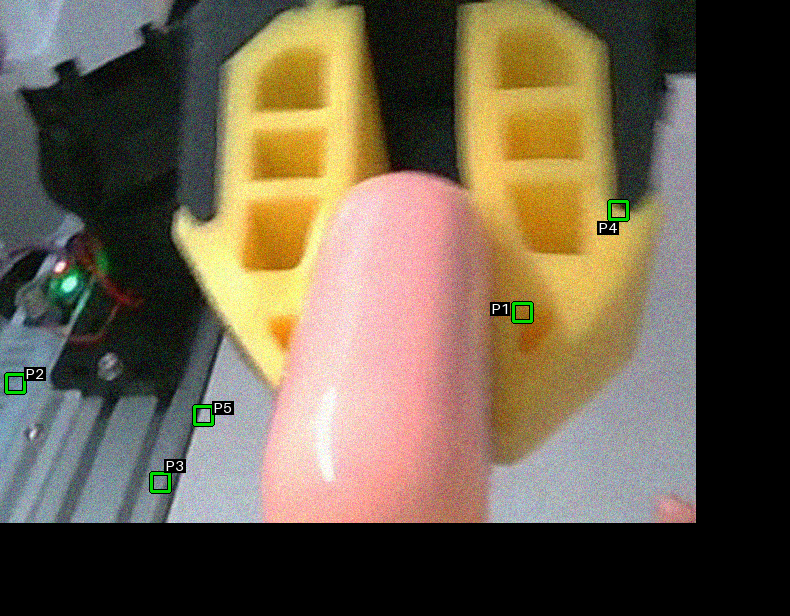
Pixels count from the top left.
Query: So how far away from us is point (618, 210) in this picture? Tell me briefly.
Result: I'd say 4.6 inches.
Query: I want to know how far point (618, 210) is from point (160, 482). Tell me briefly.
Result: Around 14.2 inches, point to point.
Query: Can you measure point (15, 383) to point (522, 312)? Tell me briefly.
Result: I'd say 17.4 inches.
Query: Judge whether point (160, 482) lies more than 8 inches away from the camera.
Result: yes
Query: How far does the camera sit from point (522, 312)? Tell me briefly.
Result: Maybe 4.5 inches.
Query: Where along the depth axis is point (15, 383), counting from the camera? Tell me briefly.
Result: Close to 19.7 inches.
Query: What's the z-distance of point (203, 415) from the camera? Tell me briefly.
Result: Looks like 18.2 inches.
